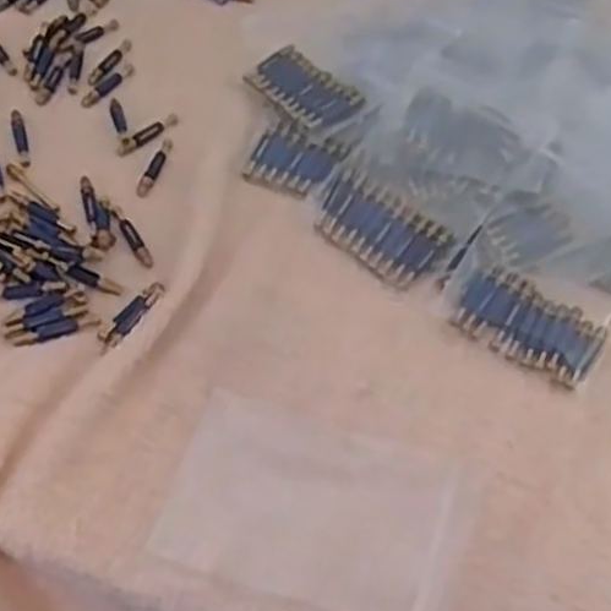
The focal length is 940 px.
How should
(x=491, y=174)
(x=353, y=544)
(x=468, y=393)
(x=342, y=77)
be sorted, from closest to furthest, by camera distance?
(x=353, y=544), (x=468, y=393), (x=491, y=174), (x=342, y=77)

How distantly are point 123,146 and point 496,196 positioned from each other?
0.20m

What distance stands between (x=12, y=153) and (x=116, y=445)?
181 millimetres

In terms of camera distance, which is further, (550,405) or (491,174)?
(491,174)

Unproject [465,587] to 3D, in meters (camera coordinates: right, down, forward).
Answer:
(0.062, 0.110, 0.369)

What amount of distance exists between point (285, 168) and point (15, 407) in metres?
0.19

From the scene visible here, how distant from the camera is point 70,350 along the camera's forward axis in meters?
0.41

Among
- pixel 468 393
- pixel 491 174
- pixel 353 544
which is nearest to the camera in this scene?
pixel 353 544

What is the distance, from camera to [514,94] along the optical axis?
1.691 ft

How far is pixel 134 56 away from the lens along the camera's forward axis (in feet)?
1.77

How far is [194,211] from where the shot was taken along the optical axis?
47.3 centimetres

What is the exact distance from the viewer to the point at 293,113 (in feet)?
1.69

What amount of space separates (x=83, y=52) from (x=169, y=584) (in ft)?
1.04

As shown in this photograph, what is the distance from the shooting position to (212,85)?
52.8cm

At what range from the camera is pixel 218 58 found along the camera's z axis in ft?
1.78

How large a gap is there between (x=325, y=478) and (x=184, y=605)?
0.08 metres

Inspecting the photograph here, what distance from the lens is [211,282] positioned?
448mm

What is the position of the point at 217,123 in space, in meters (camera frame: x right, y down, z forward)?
(-0.048, -0.099, 0.511)

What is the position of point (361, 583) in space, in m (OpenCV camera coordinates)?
(0.022, 0.107, 0.364)

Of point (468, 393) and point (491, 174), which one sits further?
point (491, 174)

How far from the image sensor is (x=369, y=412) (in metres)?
0.41

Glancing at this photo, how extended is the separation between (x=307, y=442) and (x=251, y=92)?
22.0 centimetres

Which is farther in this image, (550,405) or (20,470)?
(550,405)
